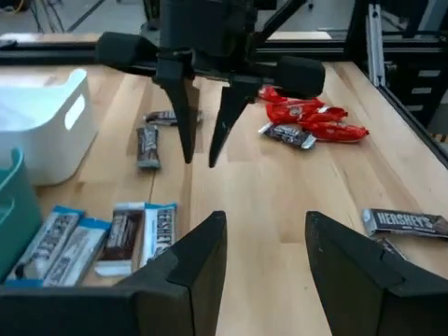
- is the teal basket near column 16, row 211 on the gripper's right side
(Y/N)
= N
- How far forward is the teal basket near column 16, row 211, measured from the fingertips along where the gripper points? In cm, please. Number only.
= 12.7
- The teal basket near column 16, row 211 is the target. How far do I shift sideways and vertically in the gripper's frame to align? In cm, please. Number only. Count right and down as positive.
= (-19.8, 6.2)
